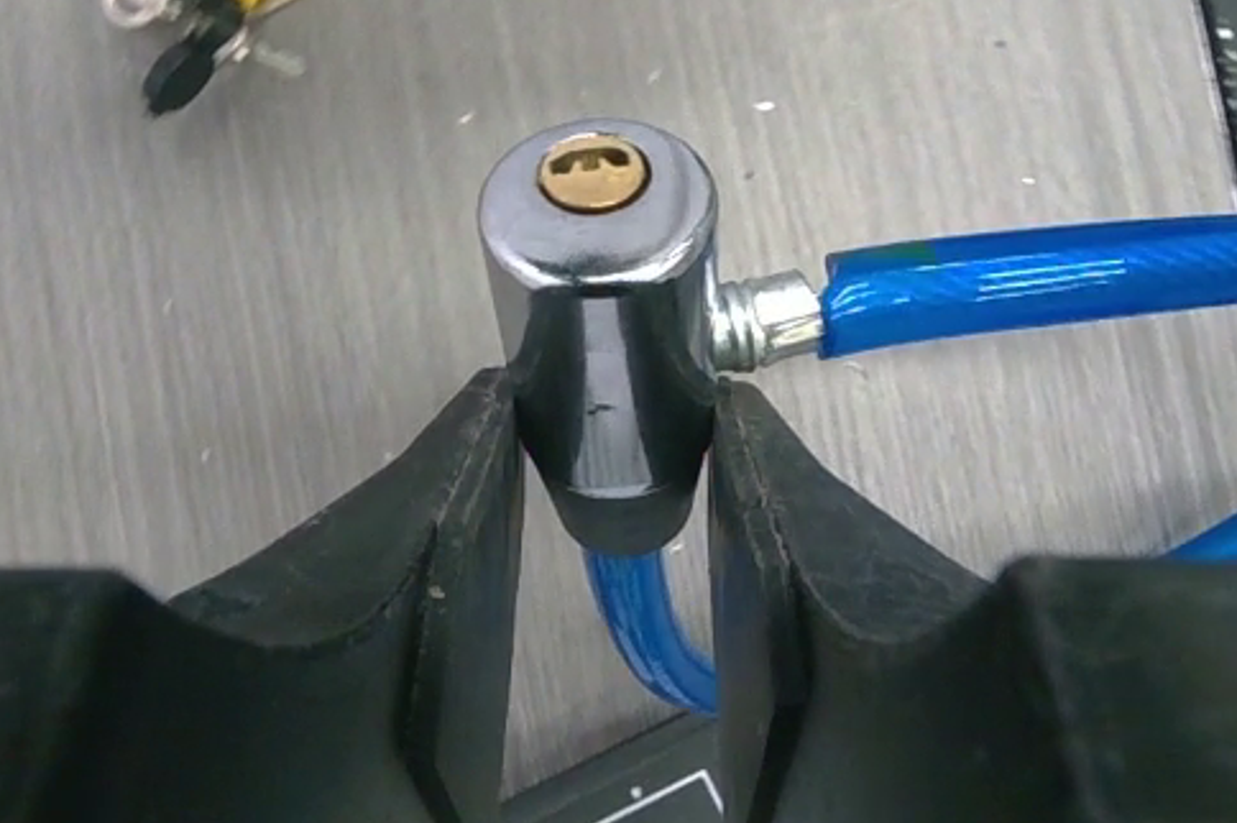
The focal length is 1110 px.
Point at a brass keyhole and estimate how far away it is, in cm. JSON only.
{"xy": [594, 169], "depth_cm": 11.4}
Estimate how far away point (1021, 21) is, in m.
0.32
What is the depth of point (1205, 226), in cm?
14.3
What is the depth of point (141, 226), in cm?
32.4
